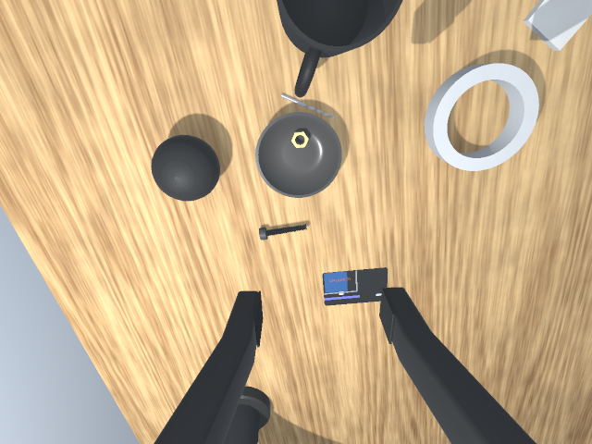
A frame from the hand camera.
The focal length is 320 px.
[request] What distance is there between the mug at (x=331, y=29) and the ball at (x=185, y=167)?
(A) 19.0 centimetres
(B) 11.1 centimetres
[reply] (A)
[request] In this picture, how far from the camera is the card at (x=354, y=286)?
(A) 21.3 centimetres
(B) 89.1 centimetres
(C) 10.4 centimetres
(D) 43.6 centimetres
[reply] (D)
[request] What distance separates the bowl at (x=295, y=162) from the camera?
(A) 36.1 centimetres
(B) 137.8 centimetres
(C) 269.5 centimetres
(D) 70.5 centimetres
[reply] (A)
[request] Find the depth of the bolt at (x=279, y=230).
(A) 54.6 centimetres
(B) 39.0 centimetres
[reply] (B)
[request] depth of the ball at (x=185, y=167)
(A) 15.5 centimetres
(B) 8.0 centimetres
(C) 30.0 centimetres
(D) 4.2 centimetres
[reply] (C)
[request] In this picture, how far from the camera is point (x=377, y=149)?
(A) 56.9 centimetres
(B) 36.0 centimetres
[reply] (B)
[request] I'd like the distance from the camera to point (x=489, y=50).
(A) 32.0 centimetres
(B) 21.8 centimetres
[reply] (A)
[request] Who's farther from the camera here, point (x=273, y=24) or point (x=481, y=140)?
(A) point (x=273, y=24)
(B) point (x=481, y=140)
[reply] (B)
